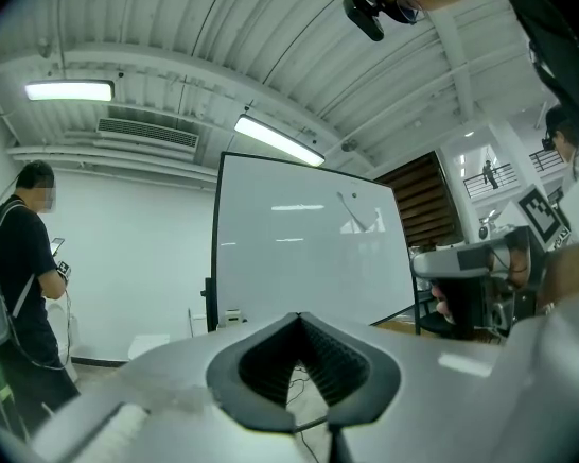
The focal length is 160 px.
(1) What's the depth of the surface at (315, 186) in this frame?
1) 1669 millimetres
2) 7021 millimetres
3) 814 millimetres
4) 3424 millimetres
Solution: 3) 814 millimetres
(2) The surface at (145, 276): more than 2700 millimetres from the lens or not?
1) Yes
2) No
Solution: 2) No
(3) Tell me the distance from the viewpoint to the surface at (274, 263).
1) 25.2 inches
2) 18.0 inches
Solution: 1) 25.2 inches
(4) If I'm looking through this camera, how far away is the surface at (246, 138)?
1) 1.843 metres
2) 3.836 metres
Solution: 1) 1.843 metres
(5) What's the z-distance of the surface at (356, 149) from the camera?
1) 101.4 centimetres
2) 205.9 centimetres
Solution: 2) 205.9 centimetres
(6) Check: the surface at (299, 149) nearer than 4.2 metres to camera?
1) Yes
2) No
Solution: 1) Yes
